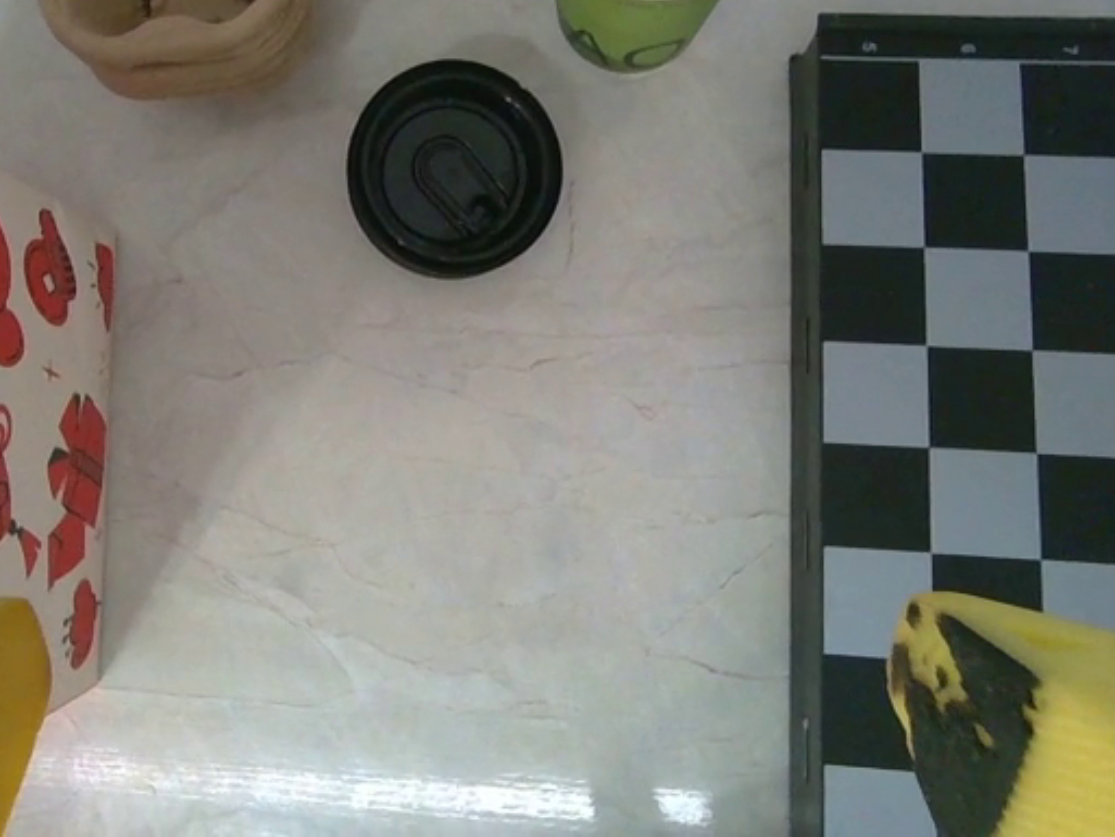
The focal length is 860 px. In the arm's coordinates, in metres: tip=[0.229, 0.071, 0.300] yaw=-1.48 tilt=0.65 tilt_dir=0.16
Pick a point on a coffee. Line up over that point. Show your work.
Coffee: at (455, 168)
Where the gripper would land: (496, 522)
Offset right in the image ≈ -0.015 m
Offset up in the image ≈ 0.153 m
Image right, in the arm's axes = (cos(yaw), sin(yaw)) = (cos(-1.48), sin(-1.48)) = (0.091, -0.996)
Image up, in the arm's axes = (-sin(yaw), cos(yaw)) = (0.996, 0.091)
Move = offset right * image right + offset up * image up = -0.015 * (0.091, -0.996) + 0.153 * (0.996, 0.091) = (0.151, 0.029) m
Goal = tip + move = (0.229, 0.071) + (0.151, 0.029) = (0.380, 0.100) m
Length of the move = sqrt(0.151^2 + 0.029^2) = 0.154 m
Already lined up (within 0.02 m)? 0.154 >= 0.02, so no
